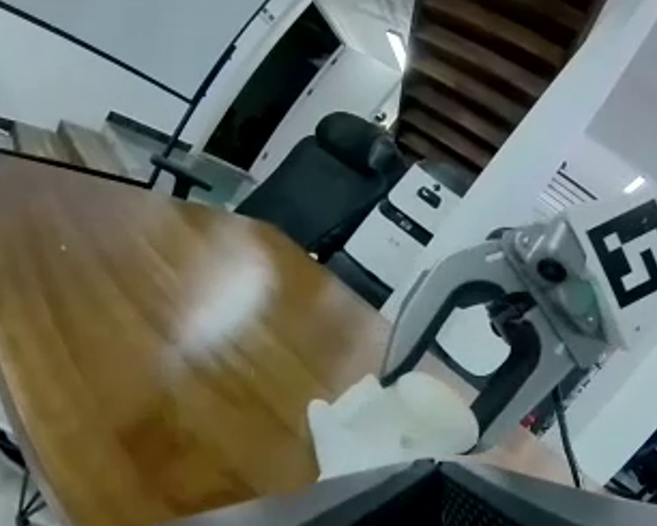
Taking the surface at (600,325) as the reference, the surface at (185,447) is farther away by 32mm.
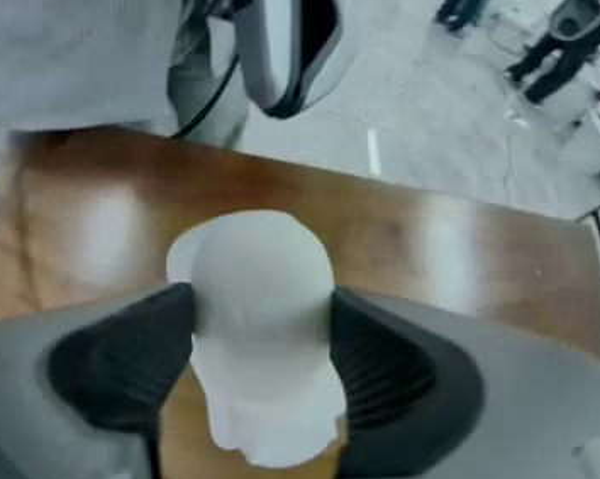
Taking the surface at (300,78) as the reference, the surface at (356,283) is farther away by 111mm.
